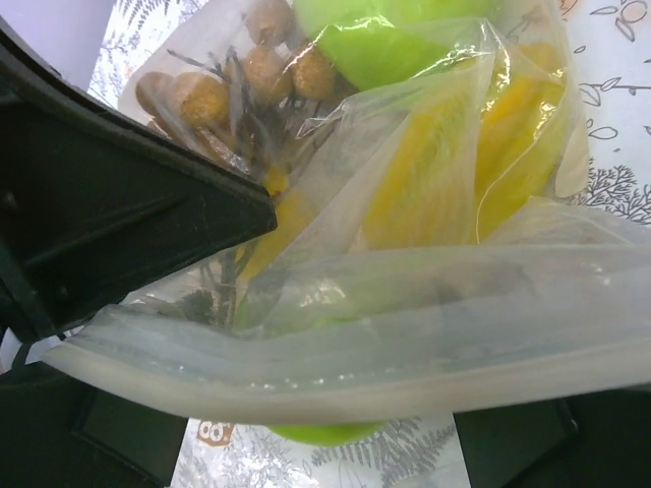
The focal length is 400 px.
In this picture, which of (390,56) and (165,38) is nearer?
(390,56)

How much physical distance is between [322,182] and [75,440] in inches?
4.68

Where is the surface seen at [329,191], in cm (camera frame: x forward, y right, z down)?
(16.0, 0.1, -2.3)

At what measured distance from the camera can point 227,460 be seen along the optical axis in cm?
26.9

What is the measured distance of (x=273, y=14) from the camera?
166 mm

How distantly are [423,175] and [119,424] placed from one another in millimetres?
118

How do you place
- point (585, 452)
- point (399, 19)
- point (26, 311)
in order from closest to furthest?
point (585, 452)
point (26, 311)
point (399, 19)

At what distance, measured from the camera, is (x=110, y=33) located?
0.40 metres

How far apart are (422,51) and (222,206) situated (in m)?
0.09

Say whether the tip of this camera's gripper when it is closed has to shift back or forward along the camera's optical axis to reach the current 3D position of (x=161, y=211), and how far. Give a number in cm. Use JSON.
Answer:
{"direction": "back", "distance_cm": 2.3}

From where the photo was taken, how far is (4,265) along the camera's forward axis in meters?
0.10

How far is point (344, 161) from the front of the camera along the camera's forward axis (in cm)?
15.7

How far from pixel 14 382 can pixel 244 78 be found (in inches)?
5.42

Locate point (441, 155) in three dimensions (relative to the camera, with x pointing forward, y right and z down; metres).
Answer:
(0.143, 0.042, -0.034)

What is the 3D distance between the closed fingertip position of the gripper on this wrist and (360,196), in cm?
4.1

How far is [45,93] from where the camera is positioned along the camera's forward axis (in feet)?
0.31

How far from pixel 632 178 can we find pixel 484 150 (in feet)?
0.17

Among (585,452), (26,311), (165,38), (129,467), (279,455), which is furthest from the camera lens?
(165,38)

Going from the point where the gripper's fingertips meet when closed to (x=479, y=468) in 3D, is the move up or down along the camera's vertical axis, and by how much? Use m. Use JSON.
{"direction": "down", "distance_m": 0.037}

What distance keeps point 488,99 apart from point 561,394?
110mm

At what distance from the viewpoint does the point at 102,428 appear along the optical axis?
0.07 metres

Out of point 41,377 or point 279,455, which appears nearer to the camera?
point 41,377

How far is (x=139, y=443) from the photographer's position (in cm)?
9.0

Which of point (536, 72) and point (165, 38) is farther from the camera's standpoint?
point (165, 38)

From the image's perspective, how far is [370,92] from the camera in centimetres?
15.1

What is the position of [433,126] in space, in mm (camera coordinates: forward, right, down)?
(142, 39, -44)

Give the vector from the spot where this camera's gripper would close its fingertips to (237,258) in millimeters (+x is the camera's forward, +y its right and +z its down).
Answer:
(18, -36, -15)
